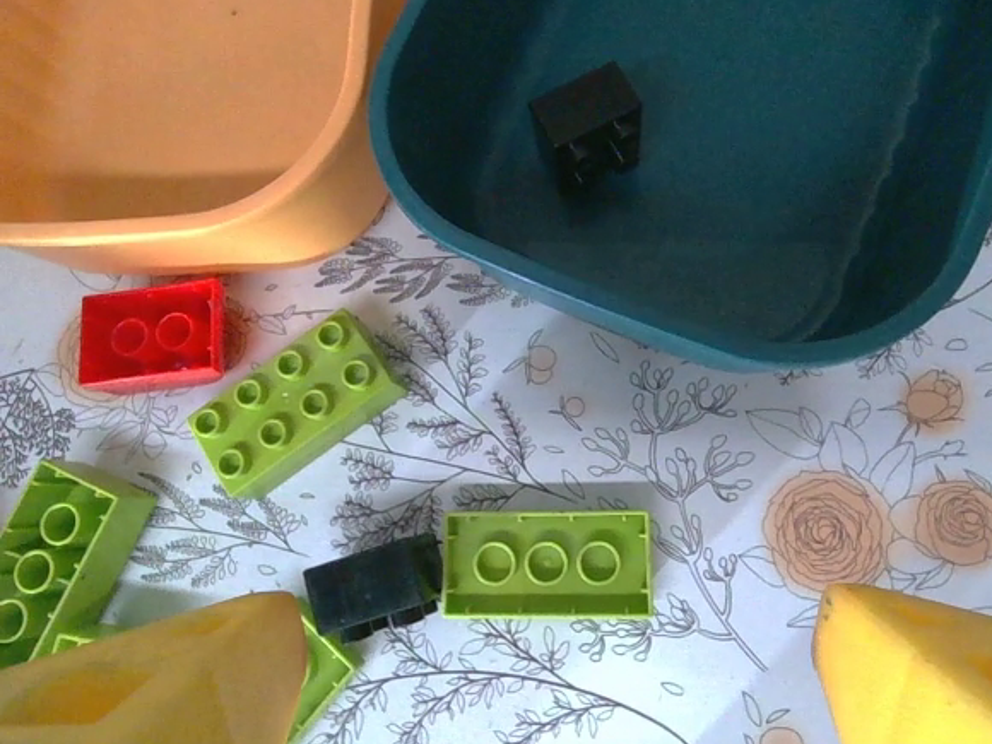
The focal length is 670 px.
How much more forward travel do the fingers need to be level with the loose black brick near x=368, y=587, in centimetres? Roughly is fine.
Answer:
Around 8 cm to go.
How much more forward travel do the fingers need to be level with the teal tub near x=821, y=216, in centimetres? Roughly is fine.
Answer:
Around 16 cm to go.
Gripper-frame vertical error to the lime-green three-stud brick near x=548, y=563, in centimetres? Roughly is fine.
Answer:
Shift 7 cm down.
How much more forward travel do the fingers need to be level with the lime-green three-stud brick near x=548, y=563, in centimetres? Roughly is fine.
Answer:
Around 9 cm to go.
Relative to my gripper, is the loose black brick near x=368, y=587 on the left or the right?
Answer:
Hmm, left.
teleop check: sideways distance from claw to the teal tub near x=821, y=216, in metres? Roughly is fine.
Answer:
Should be 0.09 m right.
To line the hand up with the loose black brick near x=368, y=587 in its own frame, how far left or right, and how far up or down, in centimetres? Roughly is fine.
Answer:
It's 5 cm left and 6 cm down in the gripper's frame.
